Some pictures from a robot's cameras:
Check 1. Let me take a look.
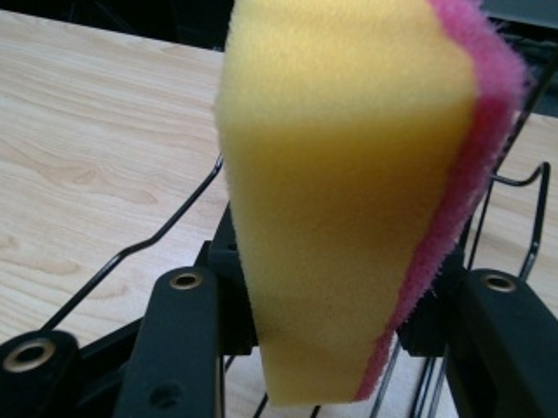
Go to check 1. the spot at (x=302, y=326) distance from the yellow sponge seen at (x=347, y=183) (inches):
1.4
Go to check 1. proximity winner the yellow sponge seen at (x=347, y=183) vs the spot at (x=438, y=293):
yellow sponge seen at (x=347, y=183)
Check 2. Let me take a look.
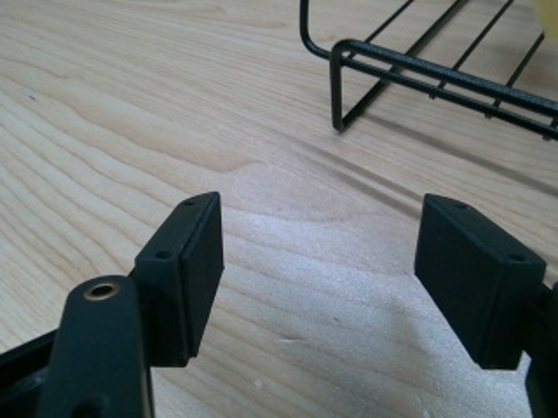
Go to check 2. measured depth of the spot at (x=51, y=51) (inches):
9.3
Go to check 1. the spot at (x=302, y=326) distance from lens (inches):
2.6
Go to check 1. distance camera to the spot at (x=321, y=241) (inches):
1.9
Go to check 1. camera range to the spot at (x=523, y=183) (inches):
7.3
